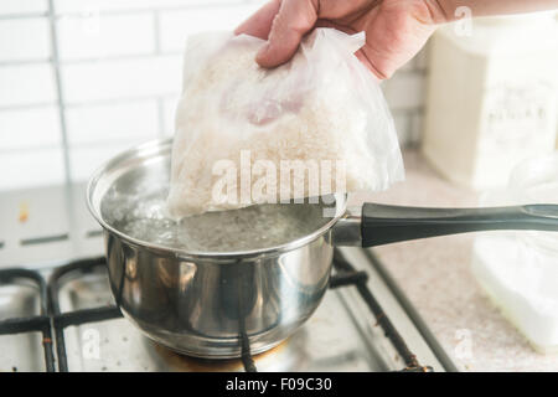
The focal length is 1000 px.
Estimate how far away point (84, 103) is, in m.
0.770
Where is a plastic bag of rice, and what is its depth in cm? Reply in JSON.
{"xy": [278, 125], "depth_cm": 55.7}
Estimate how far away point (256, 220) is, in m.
0.631
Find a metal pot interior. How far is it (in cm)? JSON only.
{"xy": [206, 232], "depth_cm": 62.1}
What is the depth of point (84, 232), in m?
0.753
